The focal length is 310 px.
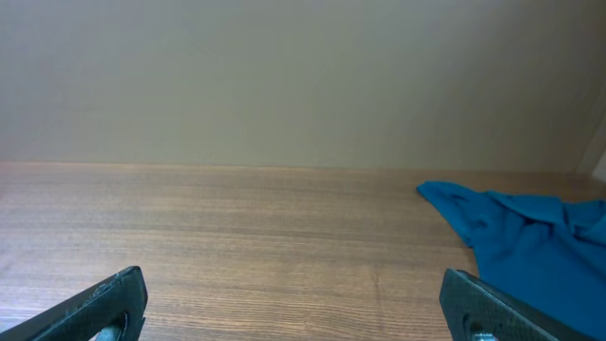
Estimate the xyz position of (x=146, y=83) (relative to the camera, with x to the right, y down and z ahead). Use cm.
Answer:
(-29.2, -16.3, 57.0)

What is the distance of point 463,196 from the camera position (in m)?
0.501

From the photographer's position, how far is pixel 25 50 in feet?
1.801

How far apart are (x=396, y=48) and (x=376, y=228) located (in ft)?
1.019

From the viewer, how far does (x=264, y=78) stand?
0.560 m

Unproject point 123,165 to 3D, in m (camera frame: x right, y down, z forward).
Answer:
(-0.377, -0.010, 0.637)

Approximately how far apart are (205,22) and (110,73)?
20.9 cm

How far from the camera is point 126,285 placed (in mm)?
83

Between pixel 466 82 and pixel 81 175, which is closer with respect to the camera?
pixel 466 82

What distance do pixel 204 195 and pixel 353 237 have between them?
0.267m

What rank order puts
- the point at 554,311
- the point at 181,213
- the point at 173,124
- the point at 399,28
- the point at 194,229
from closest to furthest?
the point at 554,311
the point at 194,229
the point at 181,213
the point at 399,28
the point at 173,124

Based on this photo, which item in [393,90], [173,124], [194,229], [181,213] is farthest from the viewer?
[173,124]

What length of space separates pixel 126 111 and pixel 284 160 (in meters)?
0.323

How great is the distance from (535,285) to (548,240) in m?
0.105

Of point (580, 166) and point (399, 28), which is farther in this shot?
point (580, 166)

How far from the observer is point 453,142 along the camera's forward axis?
0.608 m

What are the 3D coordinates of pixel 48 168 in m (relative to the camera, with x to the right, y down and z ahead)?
(-0.526, -0.004, 0.626)

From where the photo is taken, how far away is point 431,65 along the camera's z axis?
54.2 cm

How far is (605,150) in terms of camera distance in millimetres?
609

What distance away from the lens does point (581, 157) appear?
61.6 cm

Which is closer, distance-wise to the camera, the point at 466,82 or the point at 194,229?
the point at 194,229

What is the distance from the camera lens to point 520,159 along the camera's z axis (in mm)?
621

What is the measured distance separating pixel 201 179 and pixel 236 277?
277 mm
